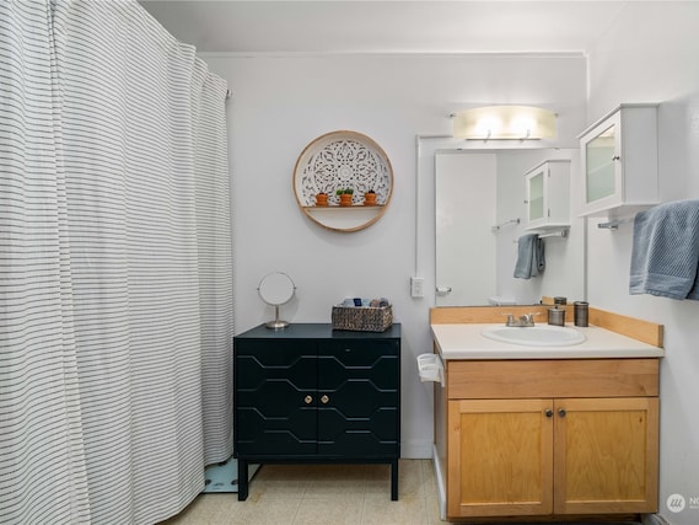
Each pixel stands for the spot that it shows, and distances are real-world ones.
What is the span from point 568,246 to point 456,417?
1.30m

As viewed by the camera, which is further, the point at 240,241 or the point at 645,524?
the point at 240,241

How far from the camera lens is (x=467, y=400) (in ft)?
5.33

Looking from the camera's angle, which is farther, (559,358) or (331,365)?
(331,365)

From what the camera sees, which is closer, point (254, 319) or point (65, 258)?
point (65, 258)

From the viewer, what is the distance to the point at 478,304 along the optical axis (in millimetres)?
2257

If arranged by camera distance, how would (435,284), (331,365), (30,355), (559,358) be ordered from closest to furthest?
(30,355), (559,358), (331,365), (435,284)

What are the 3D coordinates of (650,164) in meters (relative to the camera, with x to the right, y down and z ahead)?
(1.30, -0.42, 1.56)

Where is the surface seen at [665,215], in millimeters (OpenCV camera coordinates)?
(1188, -175, 1359)

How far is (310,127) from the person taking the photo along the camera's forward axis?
2370mm

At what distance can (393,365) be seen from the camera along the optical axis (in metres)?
1.89

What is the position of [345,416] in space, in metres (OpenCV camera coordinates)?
(-0.02, 0.78, 1.91)

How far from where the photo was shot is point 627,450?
1.59 meters

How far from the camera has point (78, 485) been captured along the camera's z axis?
126cm

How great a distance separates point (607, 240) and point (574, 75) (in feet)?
3.53

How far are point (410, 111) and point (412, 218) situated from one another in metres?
0.67

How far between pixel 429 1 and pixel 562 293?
1774 millimetres

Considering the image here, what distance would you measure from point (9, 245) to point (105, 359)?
21.1 inches

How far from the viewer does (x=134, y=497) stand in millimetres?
1623

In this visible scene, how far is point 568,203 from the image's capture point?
7.27ft

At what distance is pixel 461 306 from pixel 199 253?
1.57m

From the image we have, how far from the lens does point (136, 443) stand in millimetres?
1617

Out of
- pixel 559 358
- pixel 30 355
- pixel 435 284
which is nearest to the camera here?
pixel 30 355
